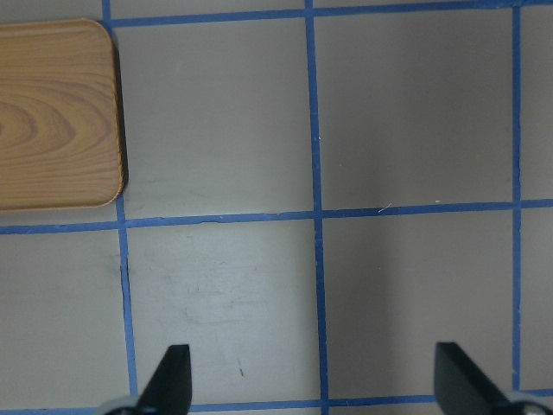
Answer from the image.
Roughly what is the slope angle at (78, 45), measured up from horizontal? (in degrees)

1

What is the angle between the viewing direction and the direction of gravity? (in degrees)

4

